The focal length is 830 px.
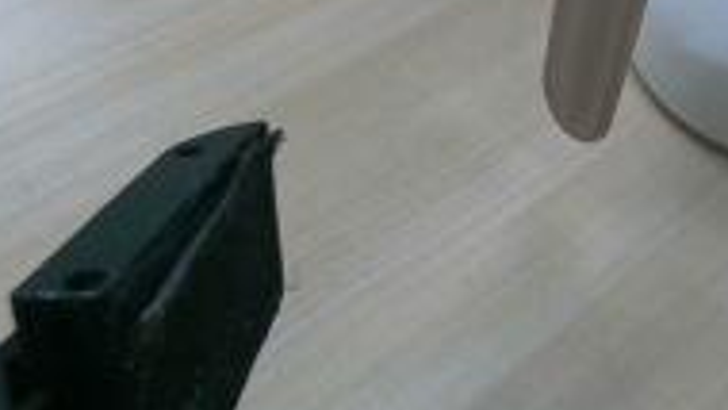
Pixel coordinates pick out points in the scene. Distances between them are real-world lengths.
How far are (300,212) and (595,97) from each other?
66mm

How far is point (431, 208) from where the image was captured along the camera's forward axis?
0.171 m

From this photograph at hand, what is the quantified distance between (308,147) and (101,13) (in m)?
0.069

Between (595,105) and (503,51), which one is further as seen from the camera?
(503,51)

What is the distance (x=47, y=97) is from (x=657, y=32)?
0.135 m

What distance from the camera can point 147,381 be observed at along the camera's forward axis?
0.072 m

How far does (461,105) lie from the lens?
0.186 m

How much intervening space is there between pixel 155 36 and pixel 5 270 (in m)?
0.064

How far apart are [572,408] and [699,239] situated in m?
0.044

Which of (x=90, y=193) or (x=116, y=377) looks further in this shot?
(x=90, y=193)

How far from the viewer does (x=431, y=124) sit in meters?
0.183

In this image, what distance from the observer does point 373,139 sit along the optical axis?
0.183 m

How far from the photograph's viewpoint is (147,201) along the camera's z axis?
3.27 inches

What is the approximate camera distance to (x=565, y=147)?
0.577 ft

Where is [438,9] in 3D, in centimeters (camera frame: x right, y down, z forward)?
(1.9, -4.9, 20.4)

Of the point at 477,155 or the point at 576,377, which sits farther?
the point at 477,155

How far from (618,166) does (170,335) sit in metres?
0.120

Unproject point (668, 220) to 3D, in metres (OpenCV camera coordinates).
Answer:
(0.062, 0.003, 0.163)

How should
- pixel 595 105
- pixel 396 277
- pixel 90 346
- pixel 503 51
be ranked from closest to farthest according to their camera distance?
pixel 90 346 < pixel 595 105 < pixel 396 277 < pixel 503 51

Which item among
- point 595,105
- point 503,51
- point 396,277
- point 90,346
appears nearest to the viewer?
point 90,346

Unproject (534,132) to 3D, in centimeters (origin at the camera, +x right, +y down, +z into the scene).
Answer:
(3.7, -1.6, 17.9)

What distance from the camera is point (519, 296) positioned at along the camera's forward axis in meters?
0.158

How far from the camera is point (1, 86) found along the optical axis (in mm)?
201
